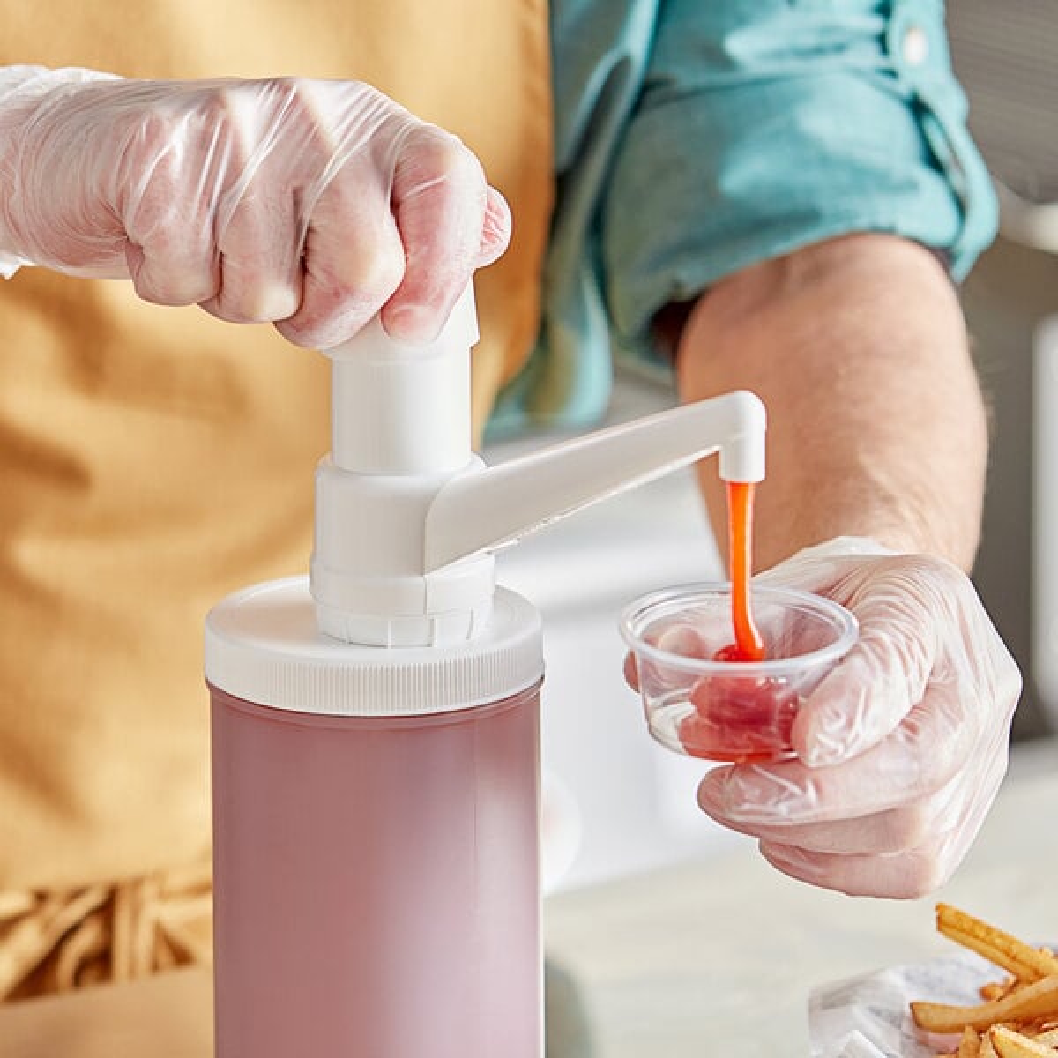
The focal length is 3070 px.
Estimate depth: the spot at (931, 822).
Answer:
992mm
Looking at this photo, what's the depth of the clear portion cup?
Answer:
911mm
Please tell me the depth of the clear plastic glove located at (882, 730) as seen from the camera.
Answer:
936mm
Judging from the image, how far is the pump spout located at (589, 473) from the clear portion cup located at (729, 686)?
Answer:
76mm
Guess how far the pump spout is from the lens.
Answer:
915mm
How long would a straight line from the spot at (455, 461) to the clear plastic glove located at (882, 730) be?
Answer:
154mm
